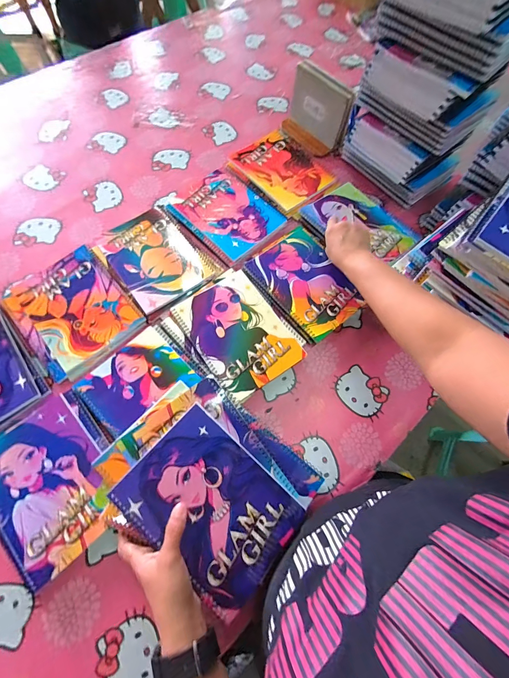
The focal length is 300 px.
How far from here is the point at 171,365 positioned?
1.586 ft

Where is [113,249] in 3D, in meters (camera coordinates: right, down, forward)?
(-0.263, -0.167, 0.561)

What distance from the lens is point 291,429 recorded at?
470 mm

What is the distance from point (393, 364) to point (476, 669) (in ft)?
1.345

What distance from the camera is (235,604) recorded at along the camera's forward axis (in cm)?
34.2

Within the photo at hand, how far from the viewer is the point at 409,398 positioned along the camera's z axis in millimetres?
500

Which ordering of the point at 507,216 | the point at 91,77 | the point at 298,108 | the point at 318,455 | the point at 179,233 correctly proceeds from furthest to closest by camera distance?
the point at 91,77
the point at 298,108
the point at 179,233
the point at 318,455
the point at 507,216

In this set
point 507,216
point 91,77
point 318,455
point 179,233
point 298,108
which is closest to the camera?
point 507,216

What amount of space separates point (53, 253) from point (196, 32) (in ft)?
2.699

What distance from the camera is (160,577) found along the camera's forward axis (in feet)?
1.045

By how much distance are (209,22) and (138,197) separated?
28.01 inches

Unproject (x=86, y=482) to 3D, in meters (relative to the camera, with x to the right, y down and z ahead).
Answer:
(-0.231, 0.197, 0.415)

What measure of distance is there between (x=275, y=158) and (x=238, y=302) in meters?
0.375

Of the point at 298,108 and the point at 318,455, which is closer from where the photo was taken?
the point at 318,455

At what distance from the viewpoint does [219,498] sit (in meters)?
0.372

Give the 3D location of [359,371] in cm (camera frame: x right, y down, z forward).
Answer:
(17.9, 5.5, 51.2)

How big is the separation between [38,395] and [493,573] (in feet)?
1.802

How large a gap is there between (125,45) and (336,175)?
2.480 ft

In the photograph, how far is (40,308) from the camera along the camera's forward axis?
20.07 inches

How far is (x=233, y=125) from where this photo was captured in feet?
2.404

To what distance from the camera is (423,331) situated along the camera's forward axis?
0.353 m

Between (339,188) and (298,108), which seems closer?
(339,188)
